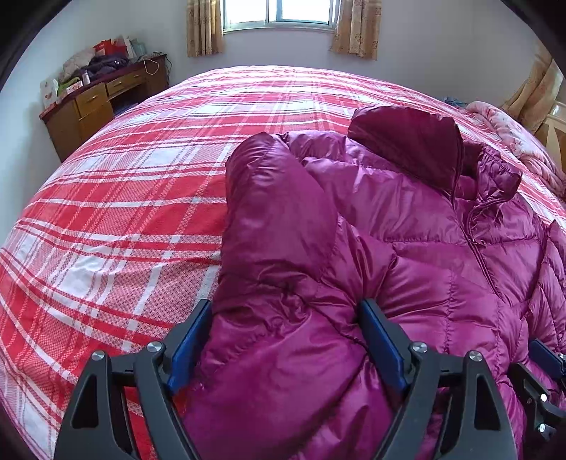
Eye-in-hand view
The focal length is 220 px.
From this vantage point, how far off is point x=460, y=156 in mm? Leave out the unit. -> 127
Find which of the red-and-white plaid bedspread at x=123, y=212 and point x=272, y=122 lies farther from the camera. -> point x=272, y=122
Estimate the camera's range to point x=309, y=111. (Unit: mm) Leave out the unit. -> 296
Is it the case that point x=220, y=294 lies farther from the camera than point x=151, y=303? (yes/no) -> no
In this picture, how far from the camera is point x=144, y=121 in mm? Leave out the unit. -> 304
Please determine how far apart the red-and-white plaid bedspread at x=123, y=212 and point x=144, y=121 are. (Unit: mm) Leave out the unit. -> 279
Need depth of point x=456, y=312 from the camera. (Unit: mm) Leave out the unit. -> 88
What distance is there between point x=272, y=122 and point x=309, y=111 in mm? Leave out the unit. -> 75
